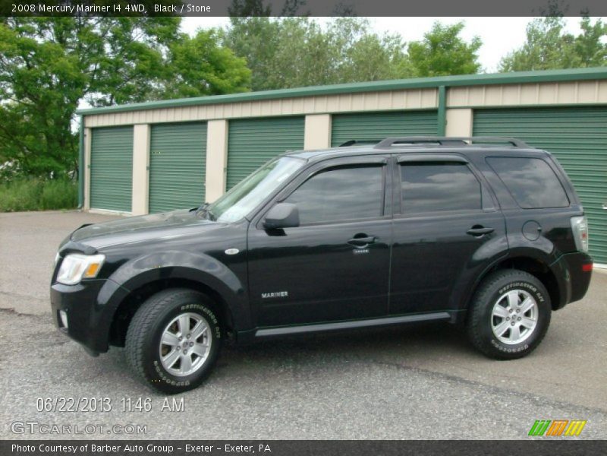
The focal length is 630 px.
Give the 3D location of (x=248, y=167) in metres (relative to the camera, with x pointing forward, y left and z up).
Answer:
(15.66, 1.37, 1.51)

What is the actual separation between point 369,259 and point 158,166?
14.5 m

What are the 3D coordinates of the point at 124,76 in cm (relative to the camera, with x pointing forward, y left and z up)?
(2802, 802, 677)

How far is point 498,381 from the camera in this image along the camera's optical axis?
502 centimetres

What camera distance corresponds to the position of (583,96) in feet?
33.4

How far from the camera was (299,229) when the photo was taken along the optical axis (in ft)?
16.4

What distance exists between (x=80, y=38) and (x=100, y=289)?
964 inches

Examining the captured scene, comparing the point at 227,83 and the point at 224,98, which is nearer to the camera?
the point at 224,98

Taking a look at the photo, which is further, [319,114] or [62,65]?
[62,65]

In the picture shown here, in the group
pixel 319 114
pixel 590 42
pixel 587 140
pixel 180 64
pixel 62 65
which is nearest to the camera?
pixel 587 140

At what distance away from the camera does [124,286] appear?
4.55 meters

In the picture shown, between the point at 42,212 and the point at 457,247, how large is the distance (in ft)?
61.3

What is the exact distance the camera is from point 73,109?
84.9ft

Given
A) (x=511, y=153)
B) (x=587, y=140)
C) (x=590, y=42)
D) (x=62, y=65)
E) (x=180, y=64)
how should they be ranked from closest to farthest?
(x=511, y=153)
(x=587, y=140)
(x=62, y=65)
(x=180, y=64)
(x=590, y=42)

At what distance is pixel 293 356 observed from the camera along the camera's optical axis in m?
5.64

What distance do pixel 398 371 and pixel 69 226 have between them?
1348 cm

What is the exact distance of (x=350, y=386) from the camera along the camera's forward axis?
4910 mm

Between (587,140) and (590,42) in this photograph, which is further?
(590,42)

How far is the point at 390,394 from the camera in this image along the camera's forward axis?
15.5ft

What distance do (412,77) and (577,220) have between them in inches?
1561

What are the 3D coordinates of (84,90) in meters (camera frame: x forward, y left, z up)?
(26.41, 9.22, 5.80)

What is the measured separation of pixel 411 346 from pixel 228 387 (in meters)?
1.98

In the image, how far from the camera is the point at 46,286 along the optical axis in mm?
8500
